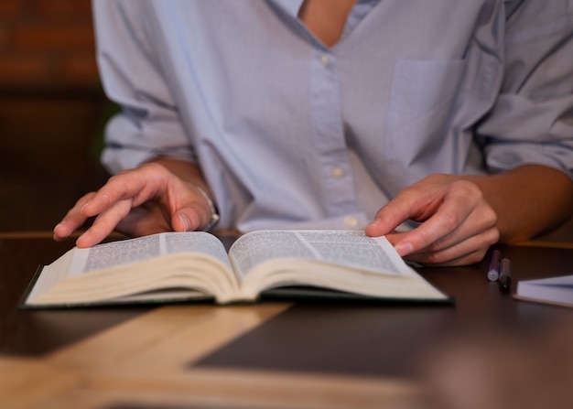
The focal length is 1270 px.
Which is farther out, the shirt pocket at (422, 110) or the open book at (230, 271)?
shirt pocket
